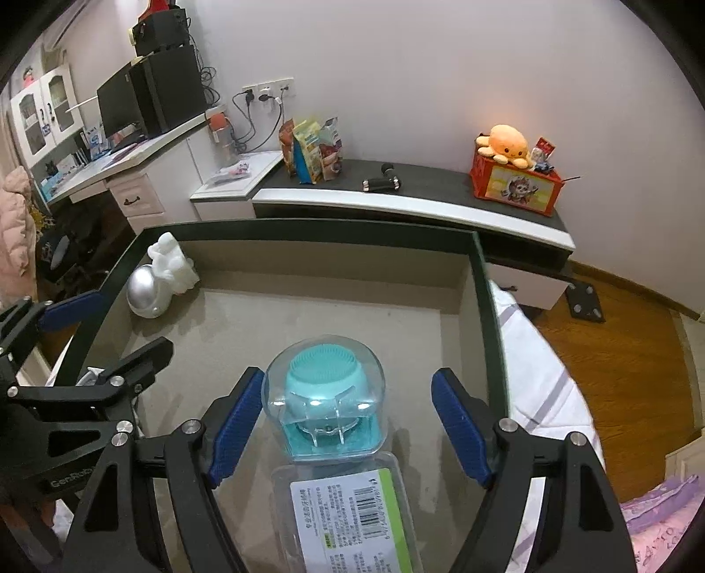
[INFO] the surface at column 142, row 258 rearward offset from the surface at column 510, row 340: 2.7 cm
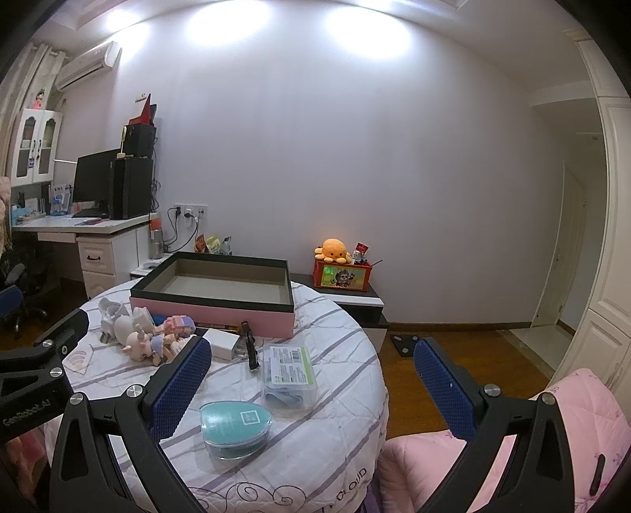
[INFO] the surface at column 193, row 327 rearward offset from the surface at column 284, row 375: 6.2 cm
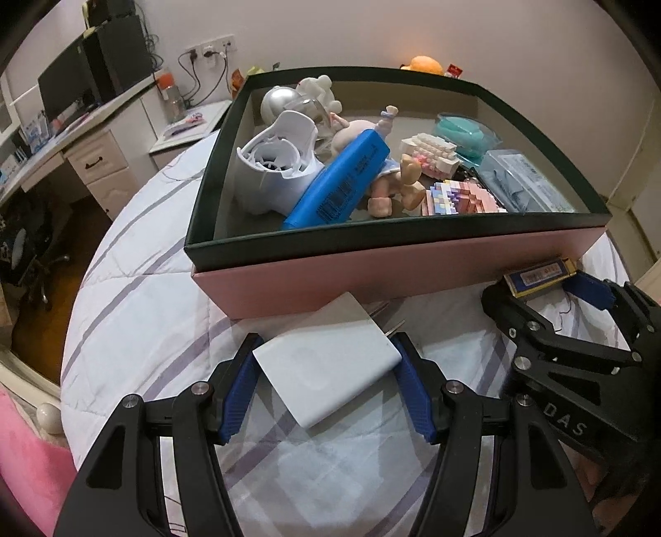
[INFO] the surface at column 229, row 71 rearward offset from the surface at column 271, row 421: 74.3 cm
